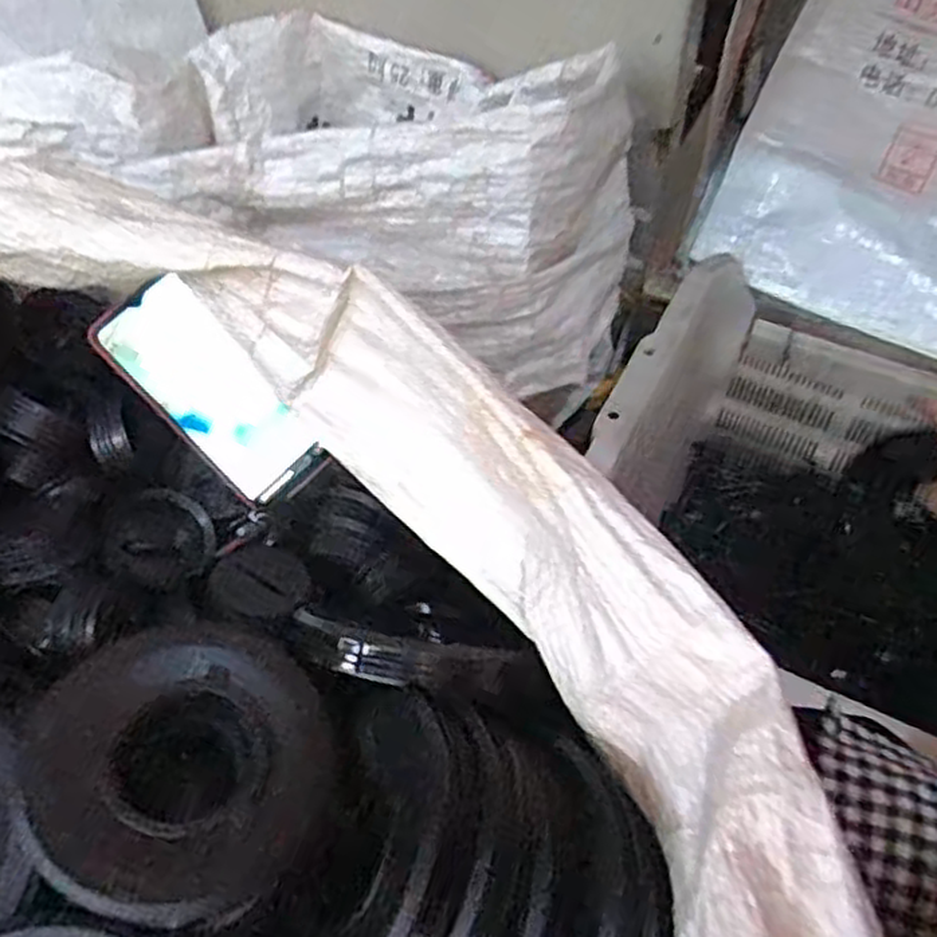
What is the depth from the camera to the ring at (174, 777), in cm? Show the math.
Edges: (13, 768), (335, 768)
Physical size across the line of sight ≈ 14.2 cm
Apparent size = 335 - 13 = 322 px
Focal length ≈ 840 px
Distance = focal length × physical size / apparent size = 840 × 14.2 / 322 = 37.0 cm
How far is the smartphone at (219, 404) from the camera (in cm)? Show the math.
Edges: (125, 300), (297, 490)
Physical size across the line of sight ≈ 16.8 cm
Apparent size = √((297 - 125)² + (490 - 300)²) = 256 px
Distance = focal length × physical size / apparent size = 840 × 16.8 / 256 = 55.1 cm
